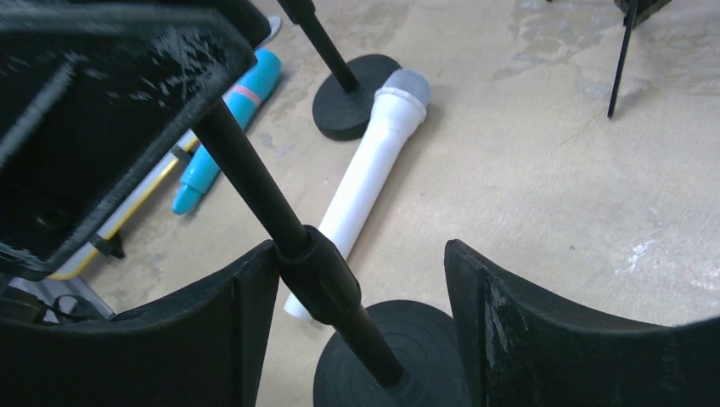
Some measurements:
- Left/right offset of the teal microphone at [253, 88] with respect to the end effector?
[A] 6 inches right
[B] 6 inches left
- B
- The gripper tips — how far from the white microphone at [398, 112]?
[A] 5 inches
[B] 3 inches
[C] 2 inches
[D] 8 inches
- D
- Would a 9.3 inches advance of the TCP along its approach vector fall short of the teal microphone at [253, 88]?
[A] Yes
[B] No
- A
